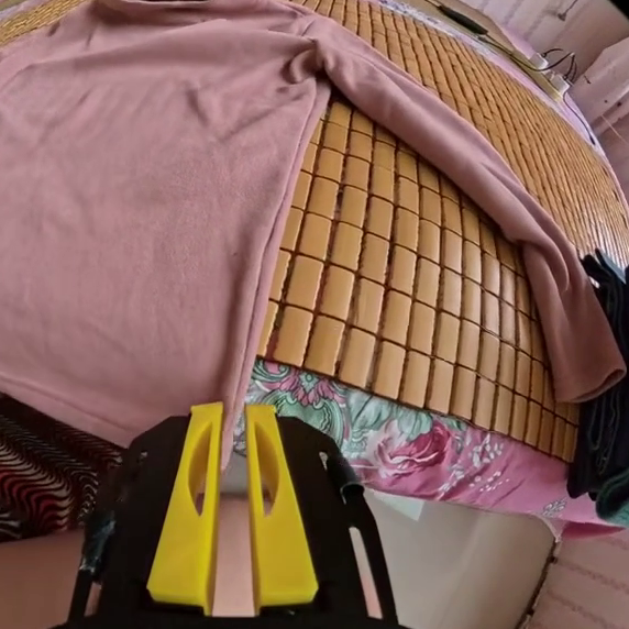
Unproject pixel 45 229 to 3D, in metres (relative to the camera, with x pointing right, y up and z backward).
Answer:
(-0.204, 0.086, -0.188)

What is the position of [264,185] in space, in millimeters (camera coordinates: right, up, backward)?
(-34, 101, -235)

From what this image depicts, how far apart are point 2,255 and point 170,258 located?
0.152m

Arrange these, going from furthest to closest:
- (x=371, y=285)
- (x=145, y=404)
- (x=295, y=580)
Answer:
(x=371, y=285) → (x=145, y=404) → (x=295, y=580)

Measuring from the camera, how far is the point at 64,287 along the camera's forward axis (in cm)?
17.9

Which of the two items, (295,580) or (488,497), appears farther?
(488,497)

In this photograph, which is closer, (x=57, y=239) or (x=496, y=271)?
(x=57, y=239)

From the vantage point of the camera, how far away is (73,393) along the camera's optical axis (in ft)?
0.560

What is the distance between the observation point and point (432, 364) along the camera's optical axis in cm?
25.3

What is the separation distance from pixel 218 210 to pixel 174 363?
117 millimetres

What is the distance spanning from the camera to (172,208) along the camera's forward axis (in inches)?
8.50

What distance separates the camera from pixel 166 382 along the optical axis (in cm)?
18.4

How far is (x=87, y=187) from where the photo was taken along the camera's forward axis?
20.7cm

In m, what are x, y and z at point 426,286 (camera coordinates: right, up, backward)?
(0.097, 0.028, -0.271)

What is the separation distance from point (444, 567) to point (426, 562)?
0.324 feet

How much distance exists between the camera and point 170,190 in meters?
0.220

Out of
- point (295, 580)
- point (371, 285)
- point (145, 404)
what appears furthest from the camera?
point (371, 285)

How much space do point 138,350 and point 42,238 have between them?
132mm

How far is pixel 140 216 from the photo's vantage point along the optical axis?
0.685 feet

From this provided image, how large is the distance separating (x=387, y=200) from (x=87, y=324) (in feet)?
0.893

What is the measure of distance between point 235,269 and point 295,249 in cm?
5.6

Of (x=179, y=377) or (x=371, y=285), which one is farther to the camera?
(x=371, y=285)

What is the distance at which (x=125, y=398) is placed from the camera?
0.180 m
